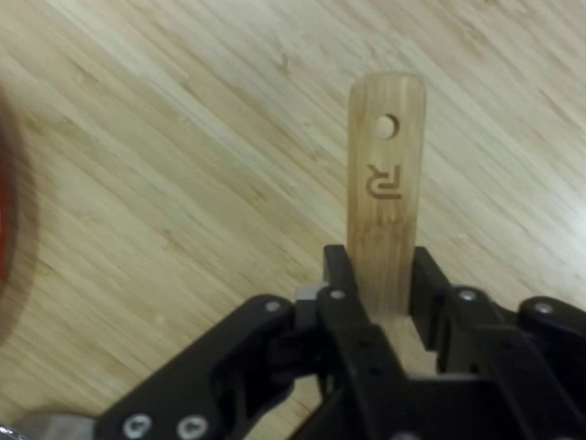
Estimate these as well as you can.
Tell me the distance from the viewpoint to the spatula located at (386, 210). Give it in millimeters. 148 mm
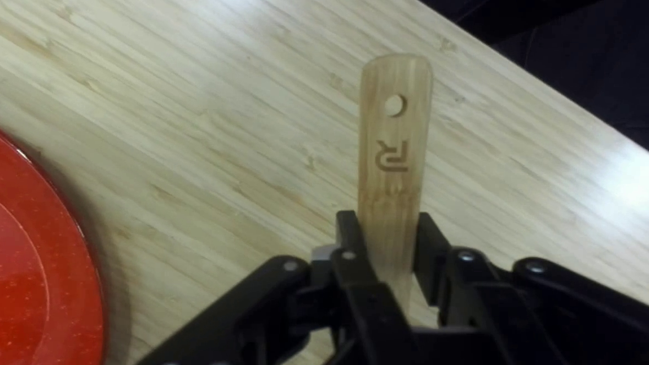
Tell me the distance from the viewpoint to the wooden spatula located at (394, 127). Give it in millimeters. 146 mm
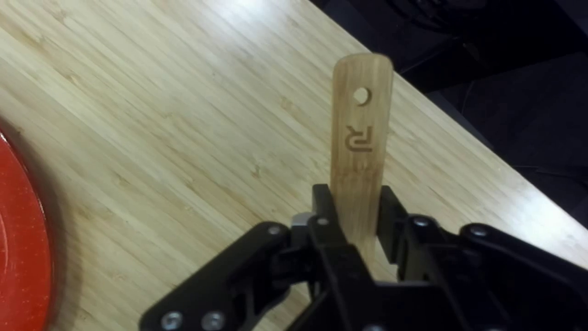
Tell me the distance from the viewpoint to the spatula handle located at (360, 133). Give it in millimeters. 146 mm
